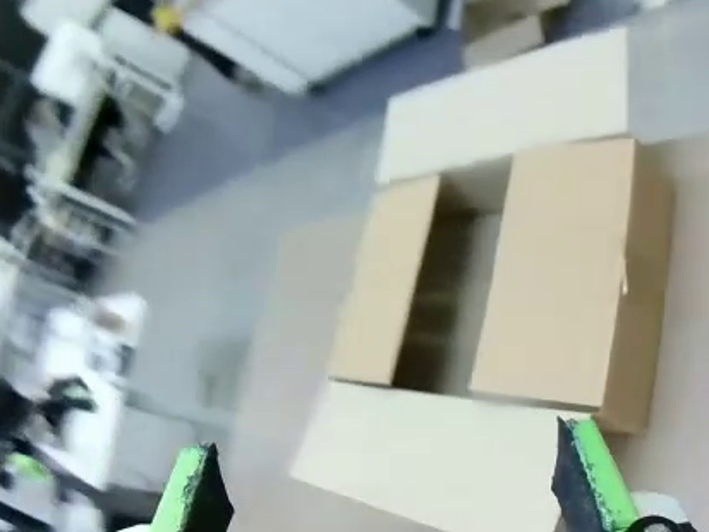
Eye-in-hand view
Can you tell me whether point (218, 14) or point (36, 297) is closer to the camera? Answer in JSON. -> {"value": "point (218, 14)"}
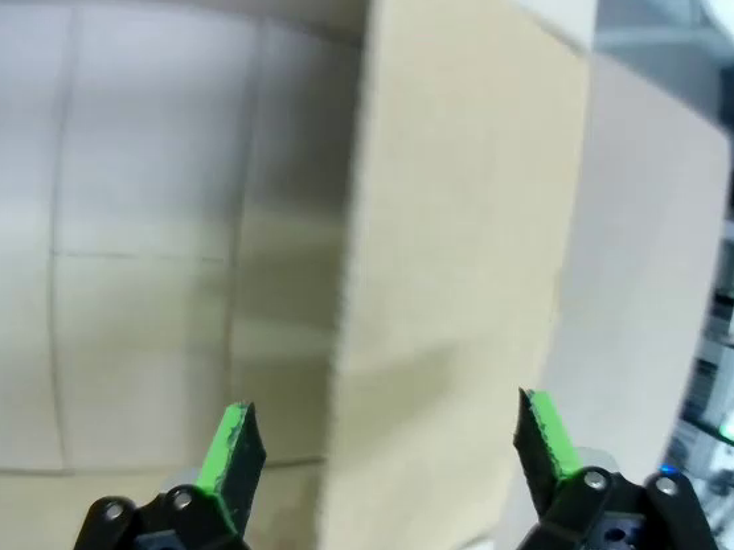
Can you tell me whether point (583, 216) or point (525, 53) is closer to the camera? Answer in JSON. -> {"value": "point (525, 53)"}
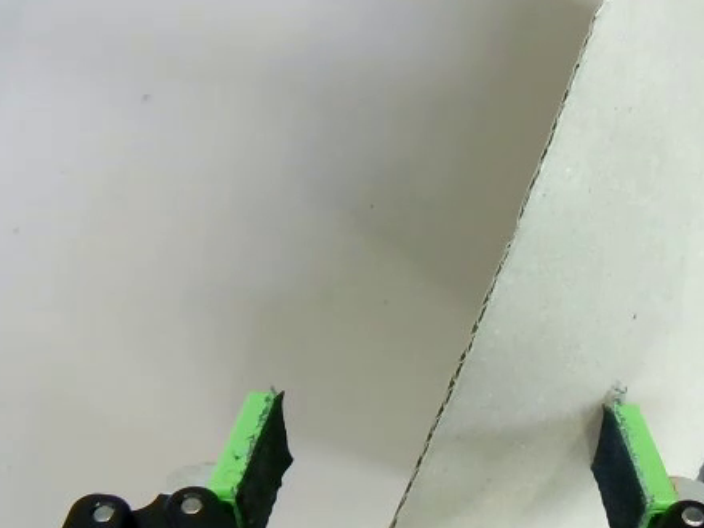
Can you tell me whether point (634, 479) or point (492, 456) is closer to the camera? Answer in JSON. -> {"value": "point (634, 479)"}
